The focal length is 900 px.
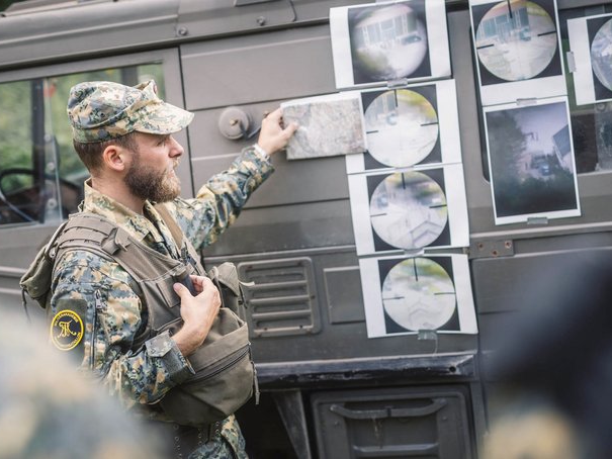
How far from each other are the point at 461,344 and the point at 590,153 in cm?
77

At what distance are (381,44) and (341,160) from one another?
42cm

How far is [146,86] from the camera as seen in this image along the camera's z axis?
2.66m

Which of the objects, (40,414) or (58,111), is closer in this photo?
(40,414)

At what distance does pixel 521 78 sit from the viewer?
295cm

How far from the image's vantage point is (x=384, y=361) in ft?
10.3

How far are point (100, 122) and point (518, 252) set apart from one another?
1.41m

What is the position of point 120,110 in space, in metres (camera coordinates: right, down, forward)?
(-0.52, -0.33, 2.54)

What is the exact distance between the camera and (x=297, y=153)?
3.15 metres

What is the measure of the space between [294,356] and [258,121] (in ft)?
2.80

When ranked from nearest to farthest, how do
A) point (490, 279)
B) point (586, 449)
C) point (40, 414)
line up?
point (40, 414)
point (586, 449)
point (490, 279)

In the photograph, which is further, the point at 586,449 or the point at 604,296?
the point at 604,296

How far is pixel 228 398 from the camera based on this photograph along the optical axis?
250cm

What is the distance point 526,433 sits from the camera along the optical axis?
1885 millimetres

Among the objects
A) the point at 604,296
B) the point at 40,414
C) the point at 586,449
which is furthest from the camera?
the point at 604,296

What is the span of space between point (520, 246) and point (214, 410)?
1175mm

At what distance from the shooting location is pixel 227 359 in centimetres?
250

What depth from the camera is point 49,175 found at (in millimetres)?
3494

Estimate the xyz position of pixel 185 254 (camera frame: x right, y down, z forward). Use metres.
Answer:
(-0.37, 0.08, 2.75)

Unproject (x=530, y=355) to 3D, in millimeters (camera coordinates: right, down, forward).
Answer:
(532, 299, 2137)

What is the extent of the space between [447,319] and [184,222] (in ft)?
3.12

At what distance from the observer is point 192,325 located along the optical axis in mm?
2398

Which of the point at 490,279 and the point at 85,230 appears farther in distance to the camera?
the point at 490,279
